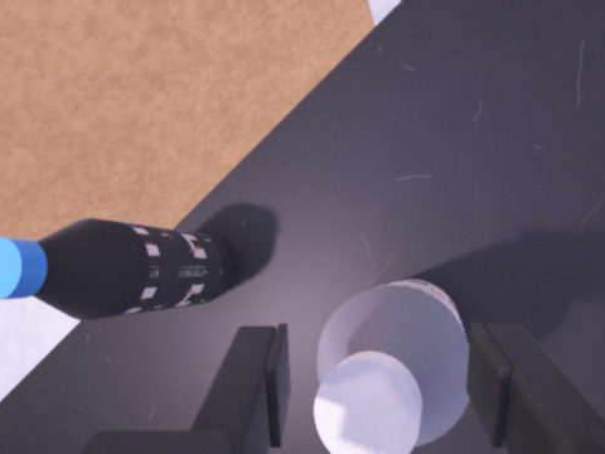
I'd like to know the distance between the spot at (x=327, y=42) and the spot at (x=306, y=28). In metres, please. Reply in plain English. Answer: ~0.083 m
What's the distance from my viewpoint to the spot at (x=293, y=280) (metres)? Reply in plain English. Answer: It's roughly 0.338 m from the lens.
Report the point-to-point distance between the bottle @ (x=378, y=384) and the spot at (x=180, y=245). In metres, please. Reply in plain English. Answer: About 0.218 m, straight-line.
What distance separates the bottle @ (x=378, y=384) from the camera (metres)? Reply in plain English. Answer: I'd estimate 0.114 m.
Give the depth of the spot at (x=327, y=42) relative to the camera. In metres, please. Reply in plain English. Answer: Roughly 0.845 m.
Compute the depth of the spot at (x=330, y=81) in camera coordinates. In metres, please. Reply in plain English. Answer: The depth is 0.344 m.
